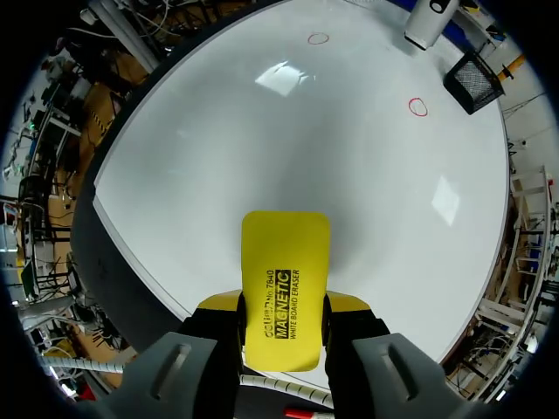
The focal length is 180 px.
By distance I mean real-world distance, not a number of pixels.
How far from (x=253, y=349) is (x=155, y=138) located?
22.5 cm

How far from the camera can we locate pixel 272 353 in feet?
0.272

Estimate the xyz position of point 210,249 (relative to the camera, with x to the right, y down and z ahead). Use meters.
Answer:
(-0.064, 0.031, 0.151)

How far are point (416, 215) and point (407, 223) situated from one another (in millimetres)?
14

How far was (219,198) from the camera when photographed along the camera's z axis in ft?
0.505

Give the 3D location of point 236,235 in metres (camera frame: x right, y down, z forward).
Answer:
(-0.040, 0.018, 0.151)

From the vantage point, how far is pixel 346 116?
0.155 metres

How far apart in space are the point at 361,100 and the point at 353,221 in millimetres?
128

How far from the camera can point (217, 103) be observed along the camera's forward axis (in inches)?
6.37

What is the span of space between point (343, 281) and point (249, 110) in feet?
0.598

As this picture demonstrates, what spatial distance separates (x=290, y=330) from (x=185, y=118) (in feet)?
0.709

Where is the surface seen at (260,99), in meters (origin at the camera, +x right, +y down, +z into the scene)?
(-0.024, -0.116, 0.160)

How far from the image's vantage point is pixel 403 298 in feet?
0.463

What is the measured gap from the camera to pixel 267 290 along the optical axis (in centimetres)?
8.8

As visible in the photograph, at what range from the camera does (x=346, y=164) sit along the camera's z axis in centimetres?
15.2

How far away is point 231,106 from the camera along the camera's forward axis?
0.526ft

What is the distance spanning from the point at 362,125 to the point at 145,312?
316mm

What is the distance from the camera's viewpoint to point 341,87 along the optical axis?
0.519ft
